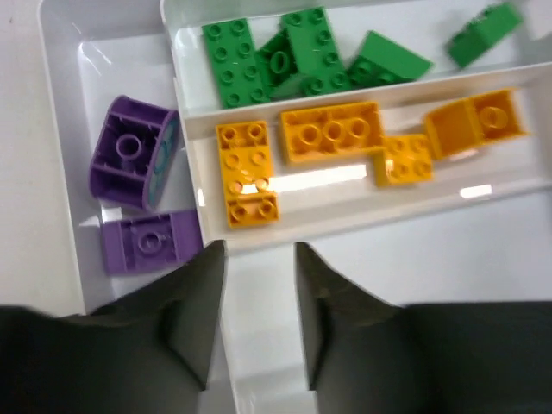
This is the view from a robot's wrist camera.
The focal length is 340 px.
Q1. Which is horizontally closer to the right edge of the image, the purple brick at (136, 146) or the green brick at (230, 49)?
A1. the green brick

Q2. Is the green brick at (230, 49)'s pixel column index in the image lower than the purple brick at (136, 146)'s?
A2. no

